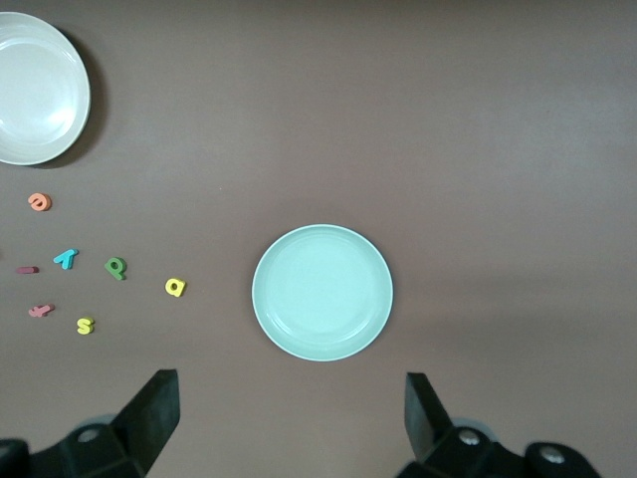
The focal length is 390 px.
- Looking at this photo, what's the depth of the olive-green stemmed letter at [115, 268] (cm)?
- Approximately 57.3 cm.
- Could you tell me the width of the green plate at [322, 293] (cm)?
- Just about 20.0 cm.
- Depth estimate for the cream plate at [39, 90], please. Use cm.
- The camera is 53.6 cm from the cream plate at [39, 90].
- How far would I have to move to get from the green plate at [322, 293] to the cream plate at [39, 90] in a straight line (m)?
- Estimated: 0.493 m.
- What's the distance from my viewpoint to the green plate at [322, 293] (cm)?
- The depth is 56.4 cm.
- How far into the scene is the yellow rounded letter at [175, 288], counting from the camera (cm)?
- About 57.3 cm.
